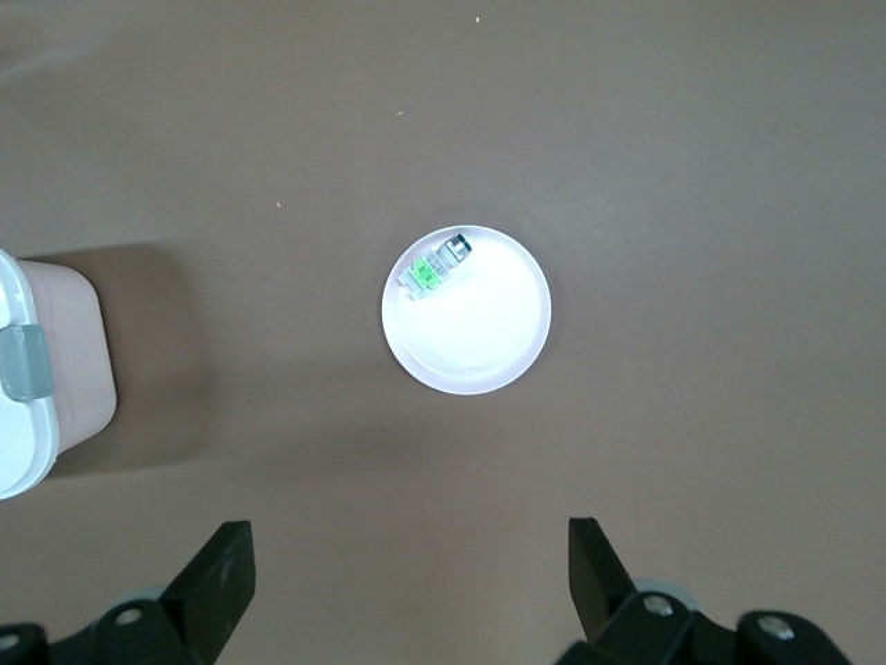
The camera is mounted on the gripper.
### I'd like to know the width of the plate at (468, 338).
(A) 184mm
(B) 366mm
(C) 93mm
(A)

